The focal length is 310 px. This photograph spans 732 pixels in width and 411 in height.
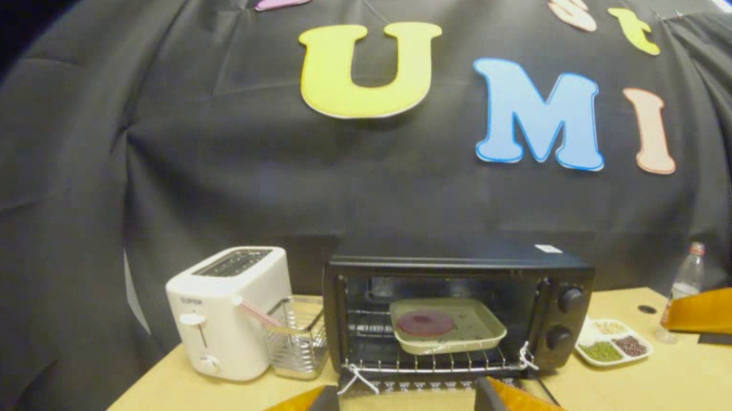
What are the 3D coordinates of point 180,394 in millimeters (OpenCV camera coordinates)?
(-298, 301, 308)

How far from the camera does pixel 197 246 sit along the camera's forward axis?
0.72 m

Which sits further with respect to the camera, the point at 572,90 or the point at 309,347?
the point at 572,90

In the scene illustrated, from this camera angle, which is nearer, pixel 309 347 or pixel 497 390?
pixel 497 390

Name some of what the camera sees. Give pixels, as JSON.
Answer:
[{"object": "wire rack", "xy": [434, 367]}, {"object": "small wire basket", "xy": [298, 337]}]

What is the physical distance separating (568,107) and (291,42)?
0.74m

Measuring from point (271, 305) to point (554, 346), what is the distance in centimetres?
43.6

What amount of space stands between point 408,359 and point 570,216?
0.57 metres

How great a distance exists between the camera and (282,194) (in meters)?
0.69

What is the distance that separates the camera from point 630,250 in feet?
2.03

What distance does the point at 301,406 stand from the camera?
10.5cm

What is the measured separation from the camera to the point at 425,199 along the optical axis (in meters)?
0.67

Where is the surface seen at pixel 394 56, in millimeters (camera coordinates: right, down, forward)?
(59, -430, 677)

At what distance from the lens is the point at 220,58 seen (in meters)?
0.69

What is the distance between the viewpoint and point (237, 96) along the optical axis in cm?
68.2

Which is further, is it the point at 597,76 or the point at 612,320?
the point at 597,76

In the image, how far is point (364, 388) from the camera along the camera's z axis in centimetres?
36.0

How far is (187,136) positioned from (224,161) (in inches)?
6.09
